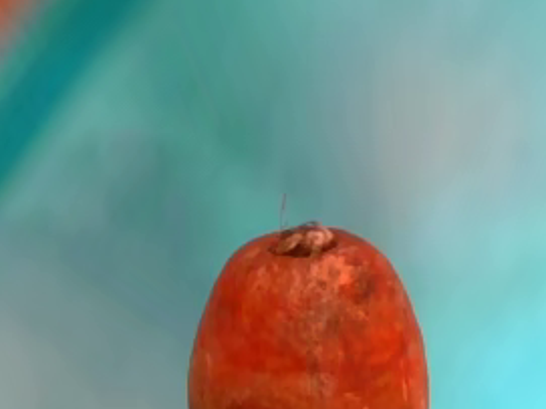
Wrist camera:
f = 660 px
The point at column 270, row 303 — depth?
roughly 7.1 centimeters
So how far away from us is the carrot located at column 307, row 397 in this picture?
roughly 6.9 centimeters
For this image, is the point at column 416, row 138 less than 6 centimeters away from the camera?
nope
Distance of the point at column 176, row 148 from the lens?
roughly 14.3 centimeters
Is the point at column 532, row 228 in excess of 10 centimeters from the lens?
yep
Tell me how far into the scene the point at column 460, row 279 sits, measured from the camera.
roughly 15.0 centimeters
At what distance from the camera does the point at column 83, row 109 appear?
roughly 14.1 centimeters
